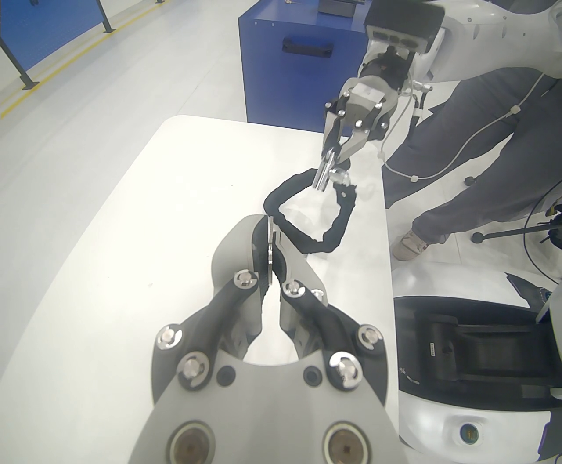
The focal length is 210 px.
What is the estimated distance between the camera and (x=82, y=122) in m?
1.570

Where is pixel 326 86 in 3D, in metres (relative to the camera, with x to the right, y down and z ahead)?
(0.161, -0.444, 0.627)

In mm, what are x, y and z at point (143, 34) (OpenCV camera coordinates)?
(-1641, -2497, 2439)

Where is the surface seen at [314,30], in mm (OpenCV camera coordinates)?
(110, -538, 532)

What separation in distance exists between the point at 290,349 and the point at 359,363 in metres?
0.280

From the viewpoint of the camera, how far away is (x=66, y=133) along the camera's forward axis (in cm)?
150.7

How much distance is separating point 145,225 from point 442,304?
2.956ft

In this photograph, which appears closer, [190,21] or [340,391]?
[340,391]

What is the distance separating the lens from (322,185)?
0.862 ft

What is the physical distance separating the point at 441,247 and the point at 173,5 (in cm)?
490.0

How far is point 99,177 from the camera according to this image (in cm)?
129.4

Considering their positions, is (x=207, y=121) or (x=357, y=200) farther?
(x=207, y=121)

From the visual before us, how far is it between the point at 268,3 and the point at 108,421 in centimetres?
114.8

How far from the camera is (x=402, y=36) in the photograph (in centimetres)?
18.4

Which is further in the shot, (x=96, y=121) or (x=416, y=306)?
(x=96, y=121)

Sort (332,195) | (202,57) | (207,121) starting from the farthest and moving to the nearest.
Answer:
(202,57), (207,121), (332,195)

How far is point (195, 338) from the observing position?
0.068 m

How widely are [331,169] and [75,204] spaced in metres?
1.569

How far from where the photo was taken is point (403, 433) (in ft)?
1.799

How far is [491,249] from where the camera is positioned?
1.110 meters

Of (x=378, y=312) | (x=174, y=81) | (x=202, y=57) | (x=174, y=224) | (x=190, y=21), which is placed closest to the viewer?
(x=378, y=312)

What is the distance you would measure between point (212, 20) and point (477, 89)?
11.628ft

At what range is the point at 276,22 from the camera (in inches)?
21.02
